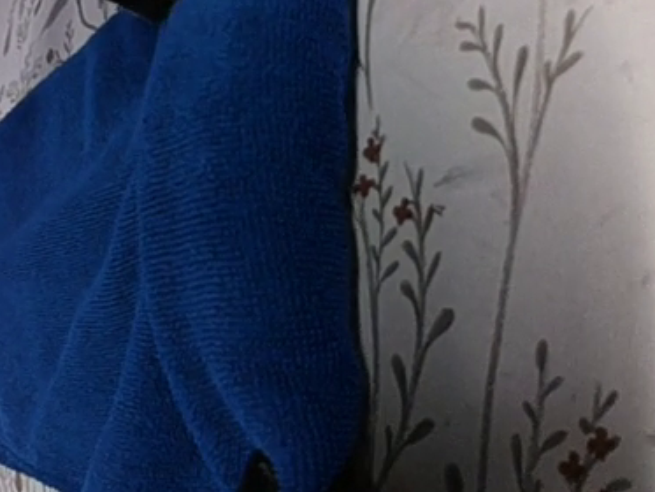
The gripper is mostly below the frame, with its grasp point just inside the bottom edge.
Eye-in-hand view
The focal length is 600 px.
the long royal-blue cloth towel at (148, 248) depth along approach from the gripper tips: 1 inch
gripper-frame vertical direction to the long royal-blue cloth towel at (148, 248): Up
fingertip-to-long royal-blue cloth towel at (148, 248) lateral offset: Left by 1 inch
